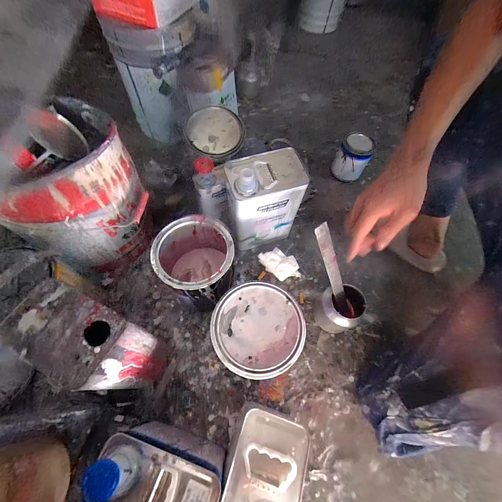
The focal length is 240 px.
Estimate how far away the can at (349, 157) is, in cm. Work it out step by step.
Opposite edges: (364, 134), (340, 181)
Actual size ≈ 17.7 cm
Size in pixels = √((364 - 340)² + (181 - 134)²) = 53 px
Depth = focal length · actual size / size in pixels = 240 · 17.7 / 53 = 80.2 cm
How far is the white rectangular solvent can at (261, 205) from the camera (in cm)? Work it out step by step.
Opposite edges: (260, 153), (280, 239)
Actual size ≈ 22.2 cm
Size in pixels = √((280 - 260)² + (239 - 153)²) = 88 px
Depth = focal length · actual size / size in pixels = 240 · 22.2 / 88 = 60.5 cm
